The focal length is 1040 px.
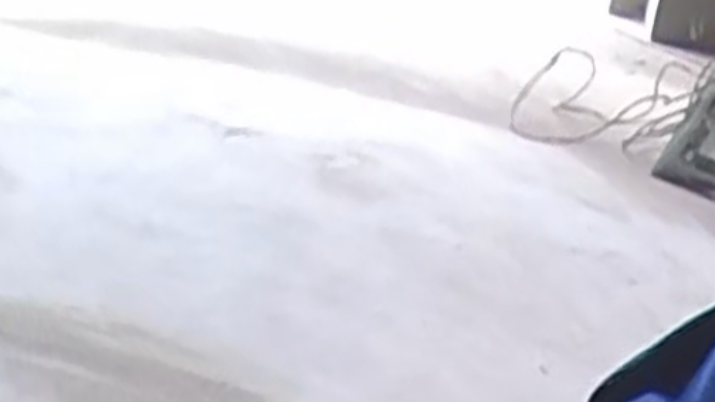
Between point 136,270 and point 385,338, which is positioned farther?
point 136,270

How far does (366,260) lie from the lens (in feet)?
4.333

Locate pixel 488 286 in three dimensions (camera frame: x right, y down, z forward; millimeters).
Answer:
(163, 106, 1293)

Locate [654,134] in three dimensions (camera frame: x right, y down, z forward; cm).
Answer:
(54.4, -12.2, 190.4)

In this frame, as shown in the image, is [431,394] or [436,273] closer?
[431,394]

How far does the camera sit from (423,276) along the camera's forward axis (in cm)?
129.1

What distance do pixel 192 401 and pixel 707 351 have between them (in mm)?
700

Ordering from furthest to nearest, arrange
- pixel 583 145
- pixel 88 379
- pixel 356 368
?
pixel 583 145
pixel 356 368
pixel 88 379

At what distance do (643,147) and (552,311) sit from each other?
0.713m

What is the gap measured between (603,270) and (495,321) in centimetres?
23.8

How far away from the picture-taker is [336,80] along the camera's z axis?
230.1cm

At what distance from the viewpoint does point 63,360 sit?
3.354 ft

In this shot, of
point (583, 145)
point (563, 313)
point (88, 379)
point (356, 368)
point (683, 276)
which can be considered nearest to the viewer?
point (88, 379)

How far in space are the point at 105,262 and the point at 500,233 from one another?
525 millimetres

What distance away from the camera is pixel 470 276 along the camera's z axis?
131.2 cm

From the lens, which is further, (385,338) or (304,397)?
(385,338)

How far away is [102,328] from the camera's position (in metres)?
1.086

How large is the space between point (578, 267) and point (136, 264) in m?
0.570

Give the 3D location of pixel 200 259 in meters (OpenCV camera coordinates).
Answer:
(-0.195, 0.072, 1.299)

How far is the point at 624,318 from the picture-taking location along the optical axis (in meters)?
1.263

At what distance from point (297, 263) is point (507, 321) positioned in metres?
0.266

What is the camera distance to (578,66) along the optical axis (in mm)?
2142

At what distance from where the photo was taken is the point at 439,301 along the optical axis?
1.246 metres
